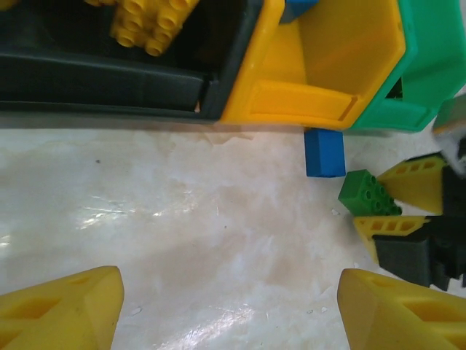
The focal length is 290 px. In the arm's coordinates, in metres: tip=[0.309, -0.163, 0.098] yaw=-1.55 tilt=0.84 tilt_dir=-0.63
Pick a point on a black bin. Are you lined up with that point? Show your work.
Black bin: at (102, 80)
Where the gripper would land if lowered straight down: (147, 259)
Error right in the picture ≈ -0.038 m
Error up in the picture ≈ 0.079 m
Picture right, in the arm's axes = (cos(yaw), sin(yaw)) = (cos(-1.55), sin(-1.55)) = (0.021, -1.000)
Picture up, in the arm's axes = (-sin(yaw), cos(yaw)) = (1.000, 0.021)
Move = error right · picture right + error up · picture up = -0.038 · (0.021, -1.000) + 0.079 · (1.000, 0.021) = (0.078, 0.040) m
Target = tip + move = (0.309, -0.163) + (0.078, 0.040) = (0.387, -0.123) m
Length of the move = √(0.078² + 0.040²) = 0.088 m
Lined up (within 0.02 m)? 0.088 ≥ 0.02, so no
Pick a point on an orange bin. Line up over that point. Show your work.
Orange bin: at (291, 95)
Where the gripper would land if lowered straight down: (147, 259)
Error right in the picture ≈ 0.068 m
Error up in the picture ≈ 0.099 m
Picture right, in the arm's axes = (cos(yaw), sin(yaw)) = (cos(-1.55), sin(-1.55)) = (0.021, -1.000)
Picture up, in the arm's axes = (-sin(yaw), cos(yaw)) = (1.000, 0.021)
Move = error right · picture right + error up · picture up = 0.068 · (0.021, -1.000) + 0.099 · (1.000, 0.021) = (0.100, -0.066) m
Target = tip + move = (0.309, -0.163) + (0.100, -0.066) = (0.409, -0.229) m
Length of the move = √(0.100² + (-0.066)²) = 0.120 m
Lined up already (within 0.02 m)? 0.120 ≥ 0.02, so no
